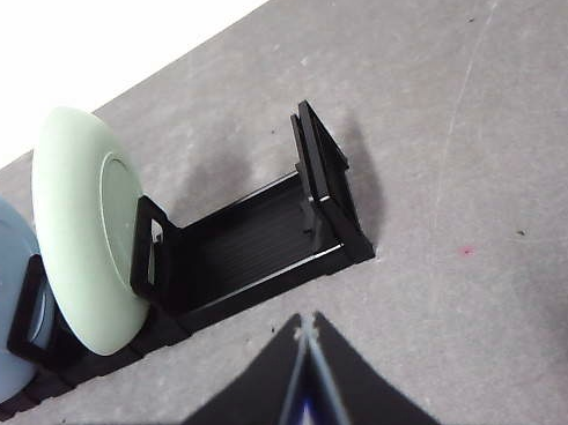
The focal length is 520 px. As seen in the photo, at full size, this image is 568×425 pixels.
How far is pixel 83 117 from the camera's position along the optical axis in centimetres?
39.4

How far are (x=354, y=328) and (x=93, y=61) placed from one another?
0.614 meters

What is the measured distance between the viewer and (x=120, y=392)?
0.451 meters

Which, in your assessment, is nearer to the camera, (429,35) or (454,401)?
(454,401)

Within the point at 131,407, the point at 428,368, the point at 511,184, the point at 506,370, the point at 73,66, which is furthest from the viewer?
the point at 73,66

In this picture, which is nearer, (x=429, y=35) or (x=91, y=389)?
(x=91, y=389)

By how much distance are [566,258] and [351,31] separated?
37.5 cm

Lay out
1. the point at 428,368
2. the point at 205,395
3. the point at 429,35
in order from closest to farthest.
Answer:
1. the point at 428,368
2. the point at 205,395
3. the point at 429,35

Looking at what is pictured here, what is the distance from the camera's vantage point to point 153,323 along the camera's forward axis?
1.439ft

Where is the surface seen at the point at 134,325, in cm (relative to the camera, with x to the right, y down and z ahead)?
(-11.7, 8.9, 41.4)

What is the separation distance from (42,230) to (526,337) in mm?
300

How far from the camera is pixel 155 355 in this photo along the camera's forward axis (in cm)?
45.7

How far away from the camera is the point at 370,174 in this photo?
0.449 metres

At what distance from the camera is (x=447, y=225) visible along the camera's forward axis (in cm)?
37.9

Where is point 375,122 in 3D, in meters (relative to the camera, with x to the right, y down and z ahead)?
(0.085, -0.084, 0.485)

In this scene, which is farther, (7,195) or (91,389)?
(7,195)

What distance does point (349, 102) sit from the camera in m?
0.522

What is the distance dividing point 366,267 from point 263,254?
0.100m

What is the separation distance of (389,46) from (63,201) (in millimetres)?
362

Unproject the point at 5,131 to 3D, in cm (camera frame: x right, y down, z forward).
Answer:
(-43.8, -12.8, 85.0)

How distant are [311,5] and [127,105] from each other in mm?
305

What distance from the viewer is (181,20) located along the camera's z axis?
761mm

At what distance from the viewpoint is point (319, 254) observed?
397 millimetres
